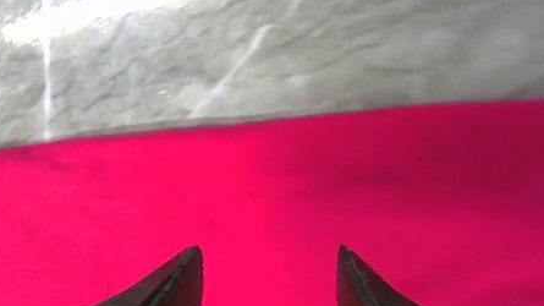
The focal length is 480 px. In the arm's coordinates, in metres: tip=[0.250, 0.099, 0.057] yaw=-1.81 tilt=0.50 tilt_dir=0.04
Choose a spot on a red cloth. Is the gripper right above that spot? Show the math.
Red cloth: at (501, 214)
Going straight down, the gripper lands at: (290, 201)
Gap right in the picture ~ 0.081 m
Gap up in the picture ~ -0.002 m
Picture right, in the arm's axes = (cos(yaw), sin(yaw)) = (cos(-1.81), sin(-1.81)) = (-0.237, -0.972)
Picture up, in the arm's axes = (-sin(yaw), cos(yaw)) = (0.972, -0.237)
Move = gap right * picture right + gap up * picture up = 0.081 * (-0.237, -0.972) + (-0.002) * (0.972, -0.237) = (-0.021, -0.078) m
New position = tip + move = (0.250, 0.099) + (-0.021, -0.078) = (0.229, 0.021) m
Distance to move = sqrt((-0.021)**2 + (-0.078)**2) = 0.081 m
Lined up (within 0.02 m)? 0.081 >= 0.02, so no
